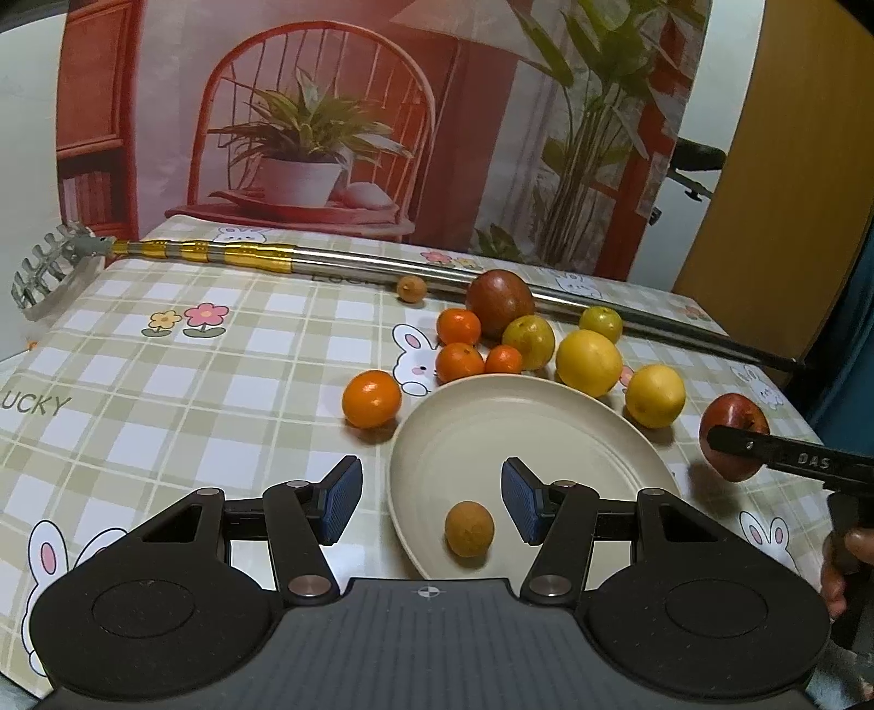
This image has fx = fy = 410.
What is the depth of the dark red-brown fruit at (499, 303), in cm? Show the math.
Actual size ≈ 5.1 cm
Edges: (478, 275), (512, 320)
Apparent size = √((512 − 478)² + (320 − 275)²) = 56 px
Distance from the camera = focal length × actual size ÷ apparent size = 410 × 5.1 ÷ 56 = 37.3 cm
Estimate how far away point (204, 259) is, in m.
0.38
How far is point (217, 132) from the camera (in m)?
0.53
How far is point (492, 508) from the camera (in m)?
0.23
